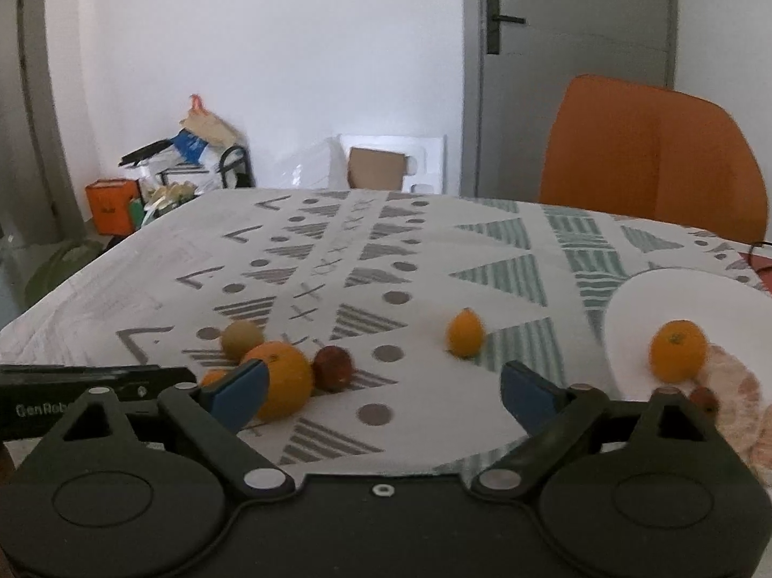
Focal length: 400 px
Query: Which side of the photo is the orange located at column 681, row 345 not on, left or right?
A) right
B) left
Result: B
Query: Which side of the brownish fruit located at column 332, row 364 would I tap, right or left as seen in the image, to move it farther from the orange located at column 681, row 345?
A) left
B) right
Result: B
